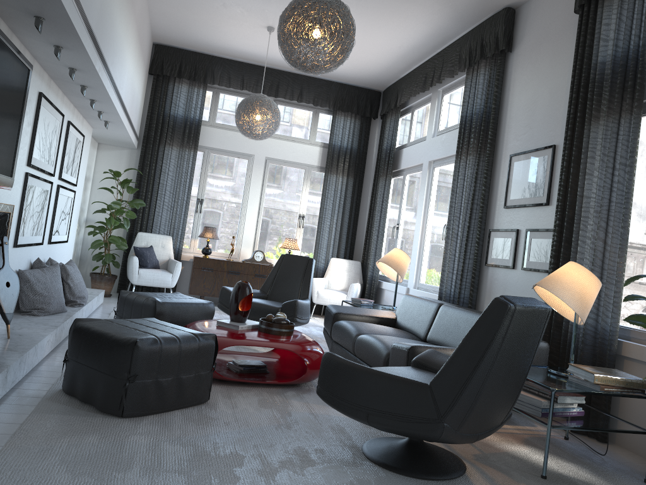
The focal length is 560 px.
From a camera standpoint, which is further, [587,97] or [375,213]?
[375,213]

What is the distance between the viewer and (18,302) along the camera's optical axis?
164 inches

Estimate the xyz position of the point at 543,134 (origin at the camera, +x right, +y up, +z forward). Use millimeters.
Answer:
(1743, 673, 4418)

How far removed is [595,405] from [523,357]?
1.44 m

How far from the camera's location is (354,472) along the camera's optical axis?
2310 mm

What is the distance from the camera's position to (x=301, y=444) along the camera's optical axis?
2.55 metres

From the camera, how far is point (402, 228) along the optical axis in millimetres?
7092

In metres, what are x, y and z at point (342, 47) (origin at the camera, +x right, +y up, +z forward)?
(0.12, 1.08, 3.48)

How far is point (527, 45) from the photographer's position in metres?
4.83

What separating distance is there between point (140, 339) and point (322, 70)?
1977mm

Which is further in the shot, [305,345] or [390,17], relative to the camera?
[390,17]

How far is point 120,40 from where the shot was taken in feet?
14.9

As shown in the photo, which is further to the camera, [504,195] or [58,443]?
[504,195]

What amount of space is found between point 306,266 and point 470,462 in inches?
124

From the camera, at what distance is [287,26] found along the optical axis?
3437mm

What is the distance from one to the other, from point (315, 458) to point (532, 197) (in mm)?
2887

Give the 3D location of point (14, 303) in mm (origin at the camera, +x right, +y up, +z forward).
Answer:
(-1821, -492, 3302)

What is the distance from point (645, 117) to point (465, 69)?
8.51 feet

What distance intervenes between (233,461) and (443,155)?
452 cm

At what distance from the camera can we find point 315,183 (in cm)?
799

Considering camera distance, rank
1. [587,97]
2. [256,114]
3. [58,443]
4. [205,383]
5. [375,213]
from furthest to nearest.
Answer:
[375,213] > [256,114] > [587,97] > [205,383] > [58,443]

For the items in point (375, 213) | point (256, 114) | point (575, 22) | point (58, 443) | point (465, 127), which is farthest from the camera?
point (375, 213)

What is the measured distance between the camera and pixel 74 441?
2.25m
